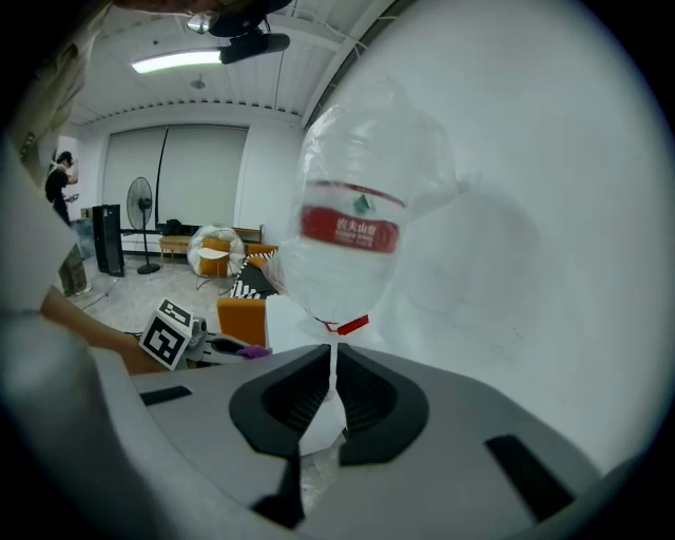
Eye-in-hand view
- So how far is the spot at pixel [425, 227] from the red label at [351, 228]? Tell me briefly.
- Roughly 0.26 m in a straight line.
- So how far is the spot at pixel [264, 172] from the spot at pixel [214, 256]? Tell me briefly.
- Roughly 1.75 m in a straight line.
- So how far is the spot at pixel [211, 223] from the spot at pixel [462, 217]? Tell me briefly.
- Roughly 3.62 m in a straight line.
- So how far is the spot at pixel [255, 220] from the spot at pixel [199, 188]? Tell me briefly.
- Roughly 1.31 m in a straight line.
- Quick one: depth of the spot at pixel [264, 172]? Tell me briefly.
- Around 2.45 m.
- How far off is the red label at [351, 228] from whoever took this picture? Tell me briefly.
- That's 0.26 m.
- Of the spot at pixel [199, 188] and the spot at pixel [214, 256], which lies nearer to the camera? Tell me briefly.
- The spot at pixel [214, 256] is the nearer one.
